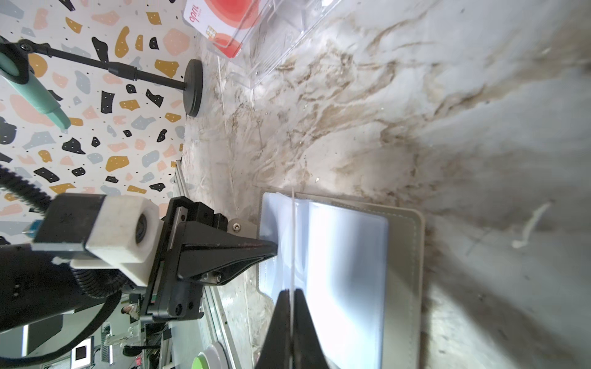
the card at (293, 239) depth ... 171 millimetres.
d(pixel (250, 143), the card at (293, 239)) ... 132 millimetres.
pixel (483, 130) camera distance ... 85 millimetres.
farther from camera (pixel (315, 293) vs pixel (250, 143)) ... Pixel (250, 143).
proximity winner pixel (116, 289) vs pixel (404, 332) ... Pixel (404, 332).
